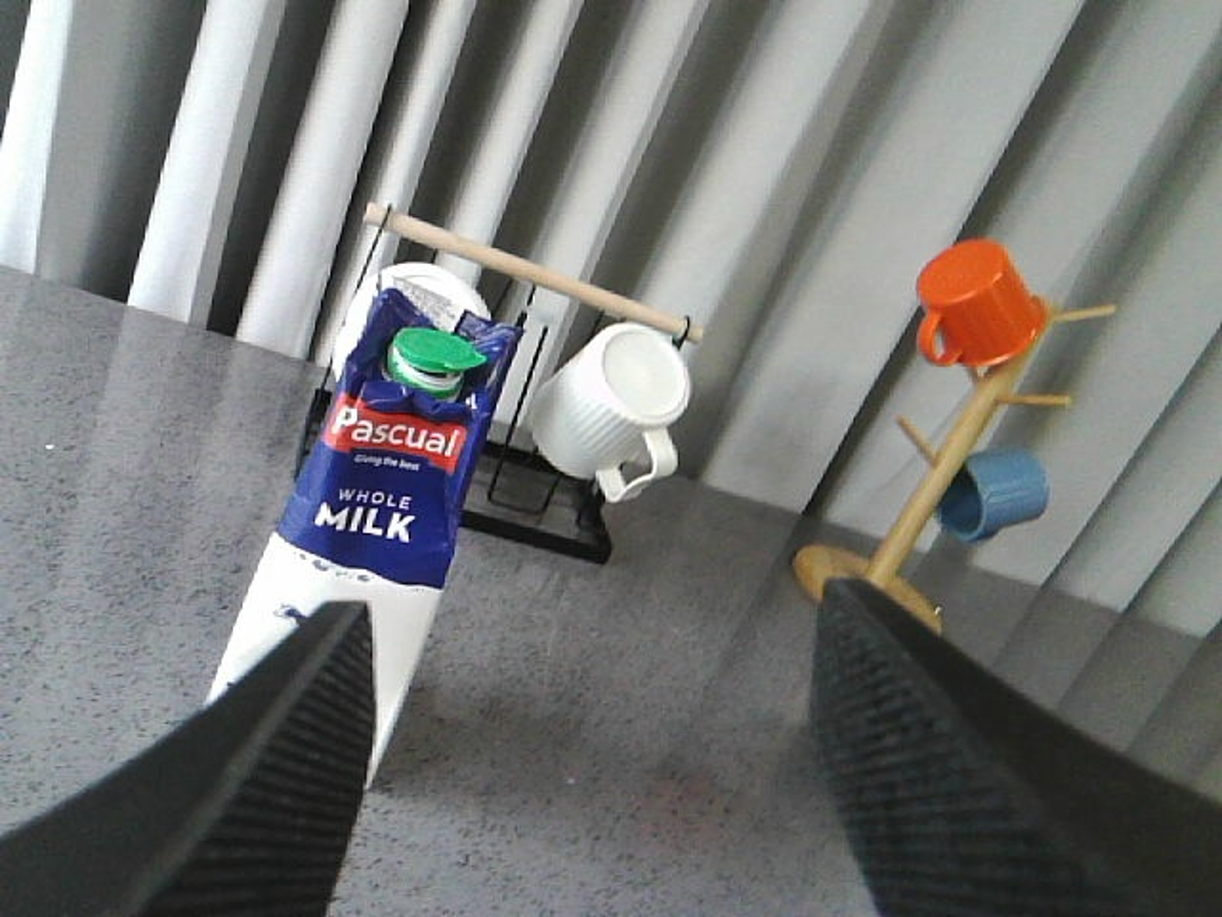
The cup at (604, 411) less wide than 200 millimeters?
yes
